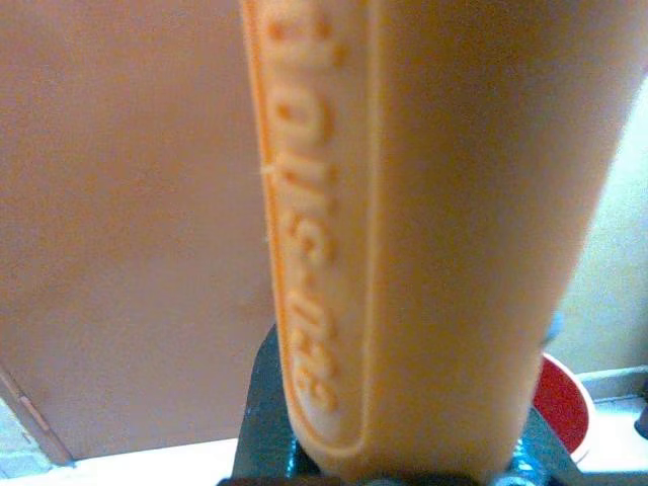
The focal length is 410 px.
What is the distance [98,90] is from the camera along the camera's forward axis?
19.49 inches

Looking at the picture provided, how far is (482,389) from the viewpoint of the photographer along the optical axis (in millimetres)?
61

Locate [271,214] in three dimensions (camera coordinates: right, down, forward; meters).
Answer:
(-0.009, -0.004, 0.065)

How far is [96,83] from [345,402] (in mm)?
556

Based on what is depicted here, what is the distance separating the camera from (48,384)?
0.76 m

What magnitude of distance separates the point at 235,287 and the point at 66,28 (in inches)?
16.08

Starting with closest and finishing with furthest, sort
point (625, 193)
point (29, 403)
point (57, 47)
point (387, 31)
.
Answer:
point (387, 31)
point (57, 47)
point (625, 193)
point (29, 403)

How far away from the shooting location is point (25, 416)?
79.7 centimetres

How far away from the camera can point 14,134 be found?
20.25 inches

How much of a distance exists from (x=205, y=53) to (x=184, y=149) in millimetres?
126

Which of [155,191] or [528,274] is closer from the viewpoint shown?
[528,274]

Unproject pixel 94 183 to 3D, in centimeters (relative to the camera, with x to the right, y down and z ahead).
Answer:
(-32.5, -8.1, 56.1)

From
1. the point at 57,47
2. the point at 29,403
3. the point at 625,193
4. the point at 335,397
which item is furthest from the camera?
the point at 29,403

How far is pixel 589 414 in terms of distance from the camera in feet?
1.99

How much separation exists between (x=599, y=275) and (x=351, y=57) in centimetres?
86.2

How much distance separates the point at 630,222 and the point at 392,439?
0.81 m

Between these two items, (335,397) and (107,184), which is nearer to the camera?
(335,397)

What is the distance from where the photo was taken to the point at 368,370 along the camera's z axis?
0.06 meters

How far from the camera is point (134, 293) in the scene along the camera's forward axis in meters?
0.67

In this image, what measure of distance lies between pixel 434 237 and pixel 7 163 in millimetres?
660

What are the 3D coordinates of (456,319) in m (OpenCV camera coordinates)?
(0.017, 0.010, 0.055)

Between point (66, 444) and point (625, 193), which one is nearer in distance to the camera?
point (625, 193)

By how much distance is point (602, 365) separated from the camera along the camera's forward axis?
2.890 feet
